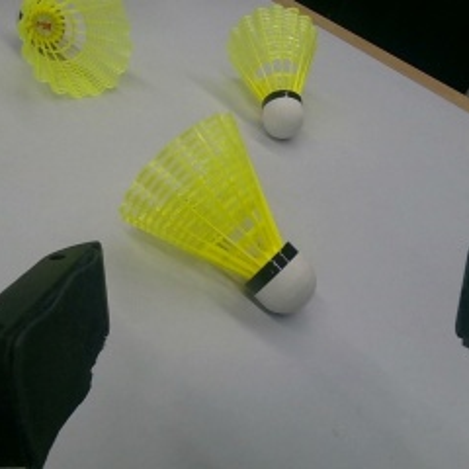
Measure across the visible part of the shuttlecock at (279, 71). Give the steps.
Physical span ≈ 5.0 cm
Edge pixels: (234, 63), (305, 76)
Apparent span = sqrt((305 - 234)^2 + (76 - 63)^2) = 72 px
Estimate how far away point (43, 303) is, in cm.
7.0
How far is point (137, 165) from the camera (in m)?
0.225
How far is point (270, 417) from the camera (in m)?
0.150
